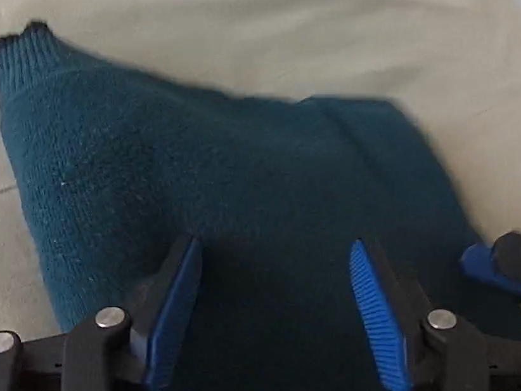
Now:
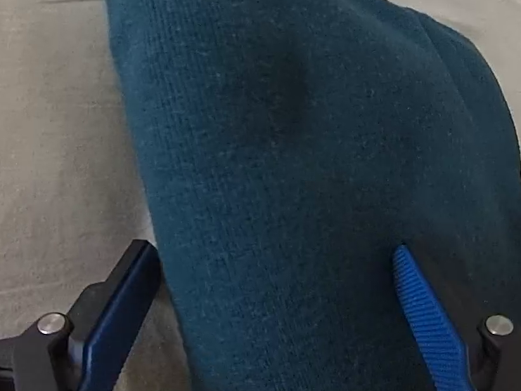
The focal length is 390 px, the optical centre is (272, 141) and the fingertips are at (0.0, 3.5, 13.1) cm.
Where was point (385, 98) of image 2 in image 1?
[273, 230]
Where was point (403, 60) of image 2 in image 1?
[293, 176]
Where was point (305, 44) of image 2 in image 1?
[179, 205]
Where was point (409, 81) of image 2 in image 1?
[301, 198]
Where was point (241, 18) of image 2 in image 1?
[106, 209]
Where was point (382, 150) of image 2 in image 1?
[275, 286]
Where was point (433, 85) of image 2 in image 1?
[335, 186]
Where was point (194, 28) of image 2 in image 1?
[66, 238]
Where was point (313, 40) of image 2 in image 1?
[187, 197]
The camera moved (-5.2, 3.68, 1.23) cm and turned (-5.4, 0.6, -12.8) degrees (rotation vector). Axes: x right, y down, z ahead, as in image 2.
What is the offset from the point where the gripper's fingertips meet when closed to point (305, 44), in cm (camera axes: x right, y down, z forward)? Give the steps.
In image 1: (179, 205)
Lens distortion: small
Corrected for the turn = (179, 205) rotated by (5.4, -0.6, 12.8) degrees = (168, 146)
Shift in x = 168 - 305 = -137 px
Pixels from centre = 168 - 272 = -104 px
Depth = (focal length * move right - pixels from centre * move ahead) / shift = (390 * (-5.2) - (-104) * 1.23) / (-137) = (-2028 - (-127.92)) / (-137) = -1900.08 / (-137) = 13.9 cm
Right of the camera = (x - centre x) * depth / focal length = (305 - 272) * 13.9 / 390 = 1.2 cm
Down from the camera = (y - centre y) * depth / focal length = (44 - 141) * 13.9 / 390 = -3.5 cm
Offset = (right, down, depth) - fingertips = (1.2, -3.5, 13.9) - (0.0, 3.5, 13.1) = (1.2, -7.0, 0.8) cm
Between the fingers? no
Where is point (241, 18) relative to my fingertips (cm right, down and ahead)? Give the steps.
In image 1: (106, 209)
Lens distortion: too large to triangulate
Estimated depth: about 11.9 cm
Right of the camera: about -1.0 cm
Down from the camera: about -3.9 cm
Offset = (right, down, depth) - fingertips = (-1.0, -3.9, 11.9) - (0.0, 3.5, 13.1) = (-1.0, -7.4, -1.2) cm
Between the fingers? no
